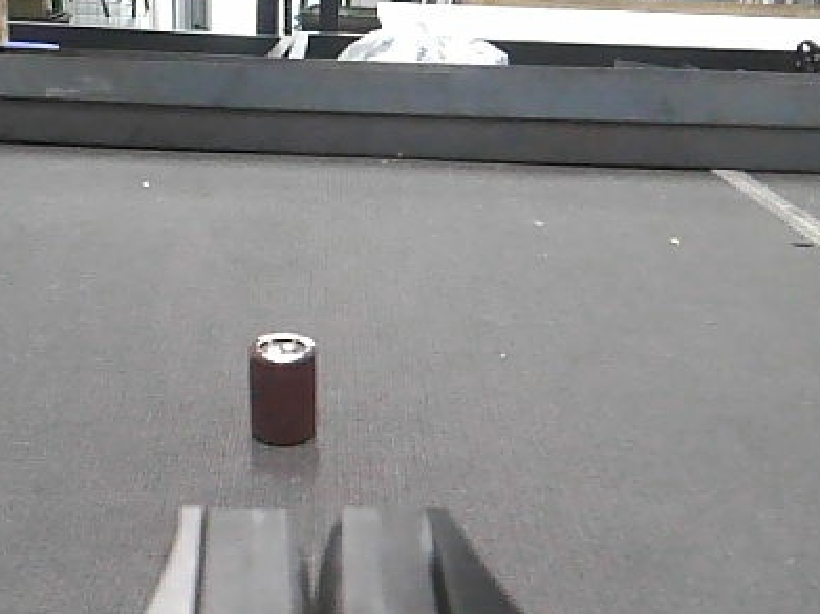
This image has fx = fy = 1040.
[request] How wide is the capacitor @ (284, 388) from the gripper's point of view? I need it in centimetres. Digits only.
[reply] 2.8
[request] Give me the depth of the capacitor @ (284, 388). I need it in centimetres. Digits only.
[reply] 44.6
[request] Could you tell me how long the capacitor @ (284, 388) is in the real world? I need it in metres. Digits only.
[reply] 0.050
